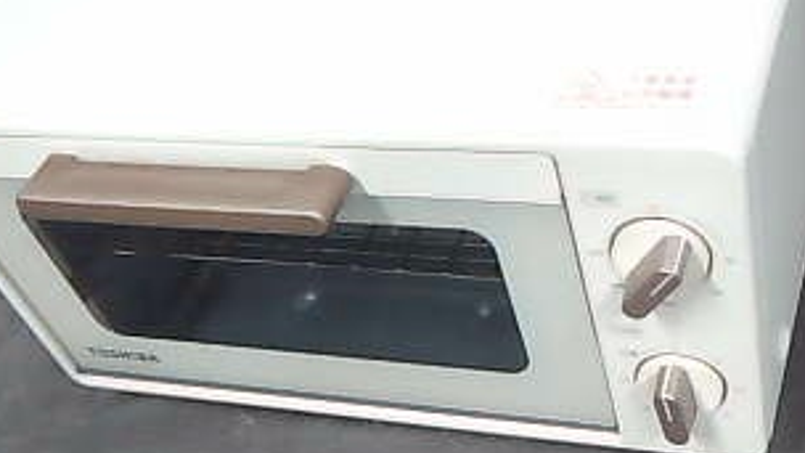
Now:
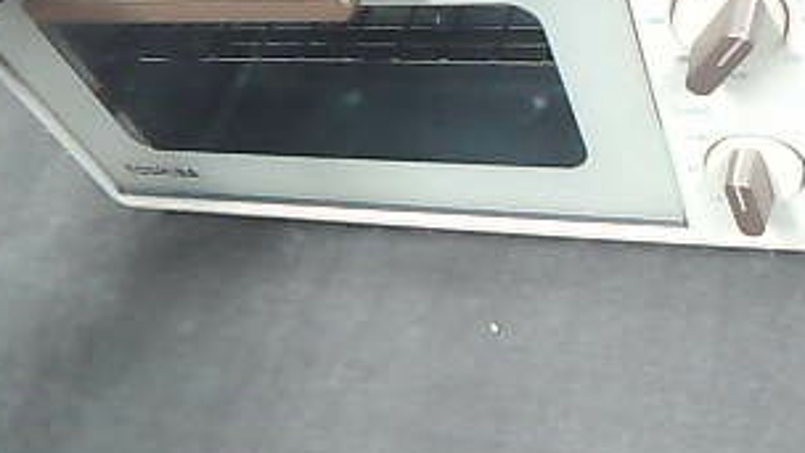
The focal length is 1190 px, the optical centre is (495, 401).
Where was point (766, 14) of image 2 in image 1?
[693, 254]
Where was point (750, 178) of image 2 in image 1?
[676, 392]
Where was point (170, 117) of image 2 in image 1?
[135, 306]
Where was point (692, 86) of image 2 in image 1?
[627, 309]
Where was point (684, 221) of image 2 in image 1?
[615, 426]
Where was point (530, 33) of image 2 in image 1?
[482, 252]
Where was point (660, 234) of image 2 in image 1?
[593, 437]
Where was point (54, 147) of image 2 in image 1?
[14, 324]
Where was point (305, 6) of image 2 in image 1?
[284, 221]
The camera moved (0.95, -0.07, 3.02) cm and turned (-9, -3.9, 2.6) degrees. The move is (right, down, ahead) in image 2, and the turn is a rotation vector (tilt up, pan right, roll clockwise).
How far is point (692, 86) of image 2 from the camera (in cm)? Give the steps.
Match in image 1: (627, 309)
Lens distortion: small
Corrected for the turn = (627, 309) rotated by (9, 3.9, -2.6) degrees = (706, 107)
Disparity in y = 107 − 86 = 21 px
Pixels from centre = 107 − 401 = -294 px
Depth = (focal length × move down − pixels from centre × move ahead) ÷ disparity = (1190 × (-0.07) − (-294) × 3.02) ÷ 21 = (-83.3 − (-887.88)) ÷ 21 = 804.58 ÷ 21 = 38.3 cm
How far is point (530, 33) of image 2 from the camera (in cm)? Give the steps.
Match in image 1: (482, 252)
Lens distortion: small
Corrected for the turn = (482, 252) rotated by (9, 3.9, -2.6) degrees = (553, 55)
Disparity in x = 553 − 530 = 23 px
Pixels from centre = 553 − 495 = 58 px
Depth = (focal length × move right − pixels from centre × move ahead) ÷ disparity = (1190 × 0.95 − 58 × 3.02) ÷ 23 = (1130.5 − 175.16) ÷ 23 = 955.34 ÷ 23 = 41.5 cm
